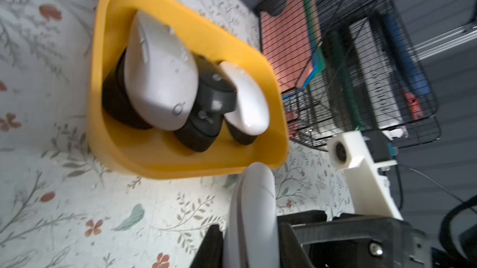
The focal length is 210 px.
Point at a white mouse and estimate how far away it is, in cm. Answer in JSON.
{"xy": [161, 74], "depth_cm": 16.7}
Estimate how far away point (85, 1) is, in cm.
20.5
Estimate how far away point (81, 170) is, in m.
0.166
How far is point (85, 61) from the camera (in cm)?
19.1
